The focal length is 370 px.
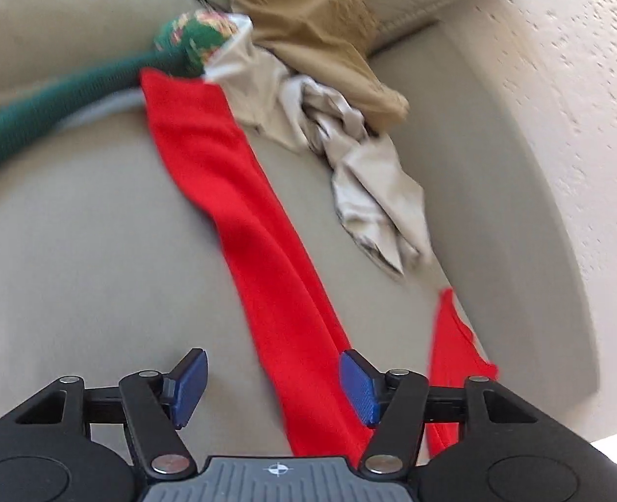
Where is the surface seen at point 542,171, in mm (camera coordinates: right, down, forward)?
(449, -154, 579)

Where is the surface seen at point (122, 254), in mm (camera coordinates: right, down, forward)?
(-89, 1, 160)

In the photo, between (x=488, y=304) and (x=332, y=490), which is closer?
(x=332, y=490)

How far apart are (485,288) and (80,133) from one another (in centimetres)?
64.0

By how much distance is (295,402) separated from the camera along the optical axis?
0.619 ft

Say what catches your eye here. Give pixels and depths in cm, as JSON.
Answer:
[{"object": "crumpled tan garment", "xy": [324, 28], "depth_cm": 39.5}]

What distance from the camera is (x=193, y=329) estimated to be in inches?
6.73

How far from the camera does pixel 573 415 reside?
769mm

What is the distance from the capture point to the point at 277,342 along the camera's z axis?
201mm

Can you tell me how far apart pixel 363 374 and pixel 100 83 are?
0.710 feet

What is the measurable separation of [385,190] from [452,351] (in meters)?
0.24

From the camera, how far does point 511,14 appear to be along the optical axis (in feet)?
1.74

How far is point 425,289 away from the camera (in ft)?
1.53

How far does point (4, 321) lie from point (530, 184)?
0.71 m

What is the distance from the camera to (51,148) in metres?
0.15

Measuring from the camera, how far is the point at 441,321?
45.8 cm

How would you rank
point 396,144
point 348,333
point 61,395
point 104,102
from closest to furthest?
1. point 61,395
2. point 104,102
3. point 348,333
4. point 396,144

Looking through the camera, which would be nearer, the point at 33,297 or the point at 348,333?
the point at 33,297
